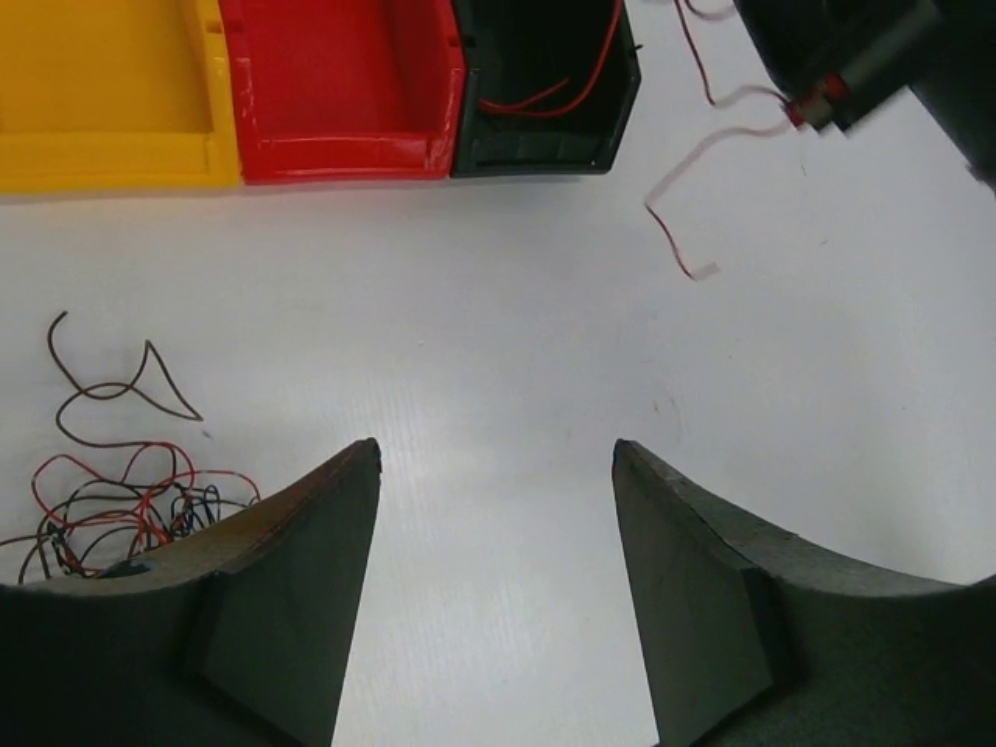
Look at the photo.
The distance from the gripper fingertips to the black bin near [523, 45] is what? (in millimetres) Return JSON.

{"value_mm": 382}

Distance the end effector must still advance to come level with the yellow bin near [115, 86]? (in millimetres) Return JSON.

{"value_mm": 256}

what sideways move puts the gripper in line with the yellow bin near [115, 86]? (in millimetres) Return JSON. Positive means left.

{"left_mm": 211}

